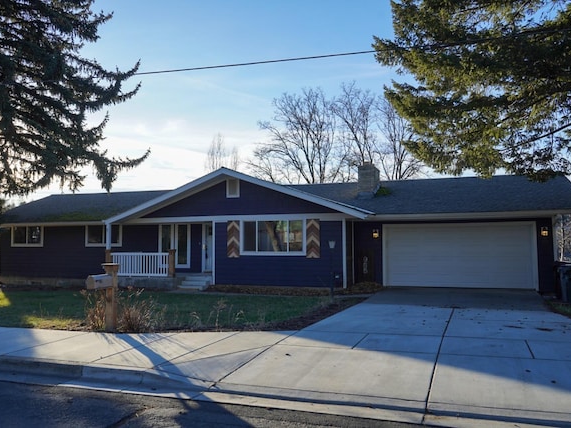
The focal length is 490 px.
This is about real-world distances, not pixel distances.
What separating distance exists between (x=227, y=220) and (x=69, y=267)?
28.2 ft

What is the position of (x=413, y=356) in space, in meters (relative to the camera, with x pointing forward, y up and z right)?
(7.05, -2.04, 1.83)

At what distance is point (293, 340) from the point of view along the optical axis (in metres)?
8.24

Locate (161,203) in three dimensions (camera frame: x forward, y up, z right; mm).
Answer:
(18910, 403, -4780)

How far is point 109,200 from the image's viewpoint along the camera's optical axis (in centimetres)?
2406

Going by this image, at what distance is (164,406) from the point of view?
546 cm

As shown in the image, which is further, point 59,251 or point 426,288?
point 59,251

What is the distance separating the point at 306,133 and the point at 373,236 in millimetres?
24249

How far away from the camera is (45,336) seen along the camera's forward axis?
8906mm

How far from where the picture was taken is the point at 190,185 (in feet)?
58.9

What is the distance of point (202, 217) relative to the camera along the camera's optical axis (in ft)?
60.5

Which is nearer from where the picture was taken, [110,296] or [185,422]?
[185,422]

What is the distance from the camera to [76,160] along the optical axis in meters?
20.0

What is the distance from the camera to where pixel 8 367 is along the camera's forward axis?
720 centimetres

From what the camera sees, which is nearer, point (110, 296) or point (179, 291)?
point (110, 296)

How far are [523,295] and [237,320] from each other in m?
9.16

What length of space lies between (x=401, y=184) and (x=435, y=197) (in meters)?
2.98

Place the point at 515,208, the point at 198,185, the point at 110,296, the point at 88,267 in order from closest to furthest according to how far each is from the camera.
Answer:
the point at 110,296, the point at 515,208, the point at 198,185, the point at 88,267

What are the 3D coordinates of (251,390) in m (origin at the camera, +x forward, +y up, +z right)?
(5.82, -2.09, -0.40)

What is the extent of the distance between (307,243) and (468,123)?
718 cm

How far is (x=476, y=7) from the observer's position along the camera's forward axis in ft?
37.1

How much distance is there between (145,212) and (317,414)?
1553 cm

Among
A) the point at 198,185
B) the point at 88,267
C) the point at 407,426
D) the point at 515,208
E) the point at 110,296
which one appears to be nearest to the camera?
the point at 407,426
